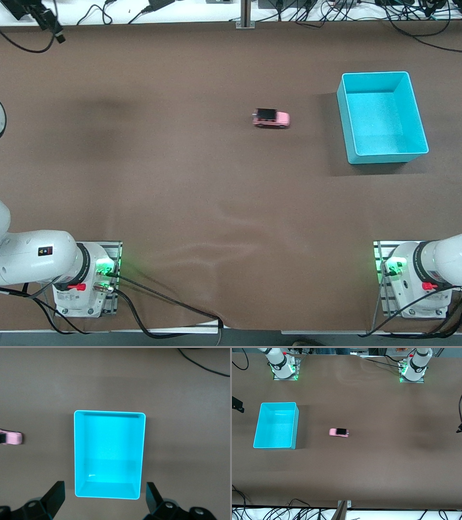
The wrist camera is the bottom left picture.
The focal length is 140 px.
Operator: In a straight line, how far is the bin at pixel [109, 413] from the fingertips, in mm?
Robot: 369 mm
